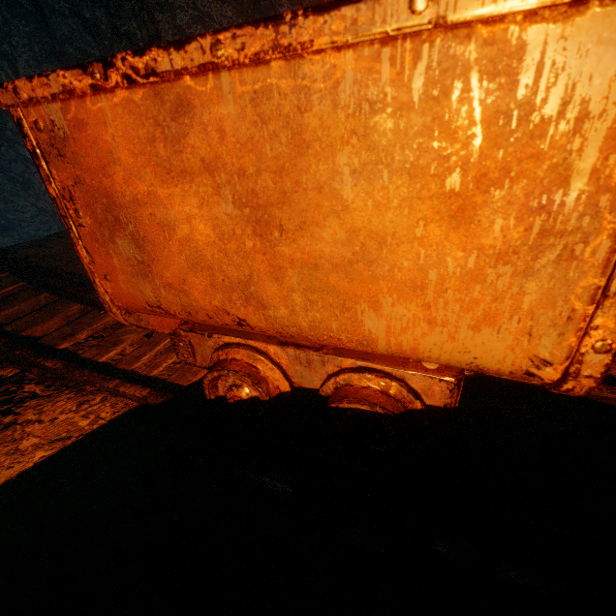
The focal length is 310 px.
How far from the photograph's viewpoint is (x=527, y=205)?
53 cm

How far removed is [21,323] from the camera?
247cm

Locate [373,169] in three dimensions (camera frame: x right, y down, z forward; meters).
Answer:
(0.12, -0.26, 0.59)

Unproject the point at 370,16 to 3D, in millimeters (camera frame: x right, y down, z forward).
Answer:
(95, -443, 474)

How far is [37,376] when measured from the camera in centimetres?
198

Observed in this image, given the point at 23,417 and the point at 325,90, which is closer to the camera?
the point at 325,90

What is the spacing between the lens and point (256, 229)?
2.47 feet

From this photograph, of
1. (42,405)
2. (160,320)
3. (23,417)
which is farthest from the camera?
(42,405)

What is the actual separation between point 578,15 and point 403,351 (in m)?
0.63

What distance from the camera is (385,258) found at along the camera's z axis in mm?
667

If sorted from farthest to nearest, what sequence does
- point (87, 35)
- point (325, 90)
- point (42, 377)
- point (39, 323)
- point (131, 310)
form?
point (87, 35)
point (39, 323)
point (42, 377)
point (131, 310)
point (325, 90)

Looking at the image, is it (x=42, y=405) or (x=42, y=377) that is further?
(x=42, y=377)

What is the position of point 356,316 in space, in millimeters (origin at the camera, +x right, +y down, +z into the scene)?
(121, 21, 769)

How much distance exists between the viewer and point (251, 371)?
127cm

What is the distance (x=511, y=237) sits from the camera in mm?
562

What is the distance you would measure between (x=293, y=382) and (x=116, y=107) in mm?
1092

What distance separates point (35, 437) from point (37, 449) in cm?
10

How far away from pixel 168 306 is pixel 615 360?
2.31m

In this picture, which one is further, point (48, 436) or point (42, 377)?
point (42, 377)

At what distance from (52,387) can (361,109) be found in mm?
2279

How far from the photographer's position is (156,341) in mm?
2283

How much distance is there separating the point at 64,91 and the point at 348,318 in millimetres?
883

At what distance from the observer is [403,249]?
2.11ft
